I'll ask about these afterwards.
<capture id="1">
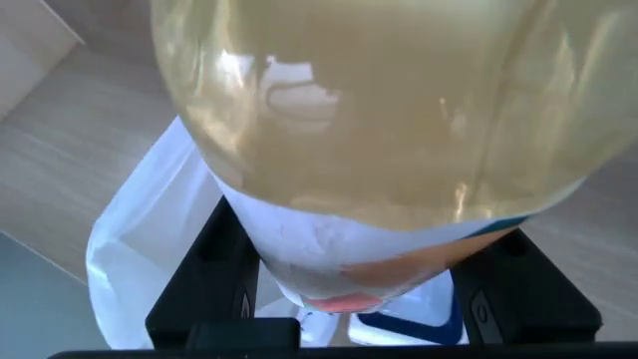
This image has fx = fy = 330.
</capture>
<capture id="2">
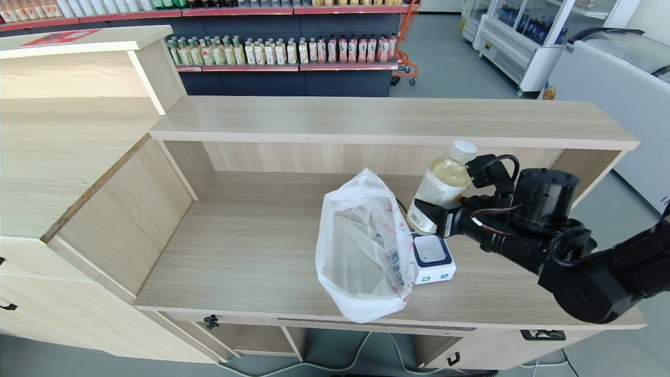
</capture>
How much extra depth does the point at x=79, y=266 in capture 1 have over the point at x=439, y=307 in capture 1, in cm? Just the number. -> 7.4
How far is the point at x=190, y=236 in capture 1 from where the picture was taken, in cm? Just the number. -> 34.7
